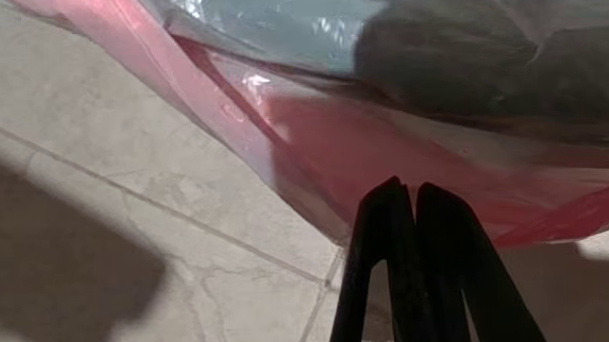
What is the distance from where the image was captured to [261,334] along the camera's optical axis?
0.38 metres

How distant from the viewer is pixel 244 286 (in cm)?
38.0

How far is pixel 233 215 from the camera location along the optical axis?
15.05 inches

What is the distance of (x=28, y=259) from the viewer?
0.41m

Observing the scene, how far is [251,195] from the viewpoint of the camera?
15.01 inches

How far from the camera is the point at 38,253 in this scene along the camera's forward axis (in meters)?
0.41

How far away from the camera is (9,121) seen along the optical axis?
0.42 m

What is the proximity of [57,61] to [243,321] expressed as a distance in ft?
0.60

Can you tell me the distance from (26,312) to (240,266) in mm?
136

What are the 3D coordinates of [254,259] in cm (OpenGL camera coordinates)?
(-2.7, -4.9, -37.9)

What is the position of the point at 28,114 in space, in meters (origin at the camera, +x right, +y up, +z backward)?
(-0.158, 0.032, -0.414)

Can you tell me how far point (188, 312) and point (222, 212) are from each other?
0.198ft

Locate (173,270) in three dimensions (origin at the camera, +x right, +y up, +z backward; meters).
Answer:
(-0.073, -0.057, -0.390)

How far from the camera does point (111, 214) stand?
15.76 inches

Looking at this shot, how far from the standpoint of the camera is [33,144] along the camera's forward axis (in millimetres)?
413
